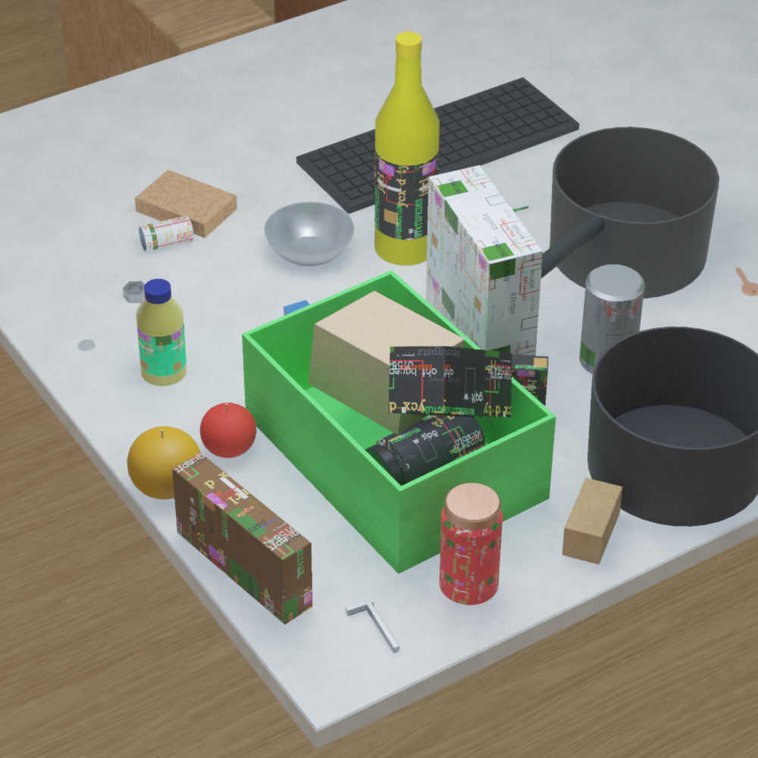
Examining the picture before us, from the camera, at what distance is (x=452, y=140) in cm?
283.5

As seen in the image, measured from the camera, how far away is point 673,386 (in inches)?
96.36

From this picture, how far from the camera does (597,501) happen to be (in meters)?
2.293

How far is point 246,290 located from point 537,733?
857mm

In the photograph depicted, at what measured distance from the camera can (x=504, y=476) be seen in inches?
89.87

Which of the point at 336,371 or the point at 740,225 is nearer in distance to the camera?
the point at 336,371

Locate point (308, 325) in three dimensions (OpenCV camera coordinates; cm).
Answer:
(-7.8, -6.0, 242.4)

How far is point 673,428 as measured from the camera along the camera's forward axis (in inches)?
95.90

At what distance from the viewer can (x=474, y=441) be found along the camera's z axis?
7.682 feet

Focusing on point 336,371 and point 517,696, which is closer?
point 336,371

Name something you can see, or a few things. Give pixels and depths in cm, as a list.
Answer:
- bottle (405, 160): 255.9 cm
- jar (427, 446): 231.7 cm

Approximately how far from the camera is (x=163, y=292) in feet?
7.944

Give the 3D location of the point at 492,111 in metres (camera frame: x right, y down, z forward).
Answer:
(0.150, -0.356, 2.887)

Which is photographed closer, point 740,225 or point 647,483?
point 647,483

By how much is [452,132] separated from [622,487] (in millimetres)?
708

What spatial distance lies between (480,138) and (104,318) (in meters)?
0.579

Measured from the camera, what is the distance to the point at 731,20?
3.093 meters

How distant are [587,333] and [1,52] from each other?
2.271 metres
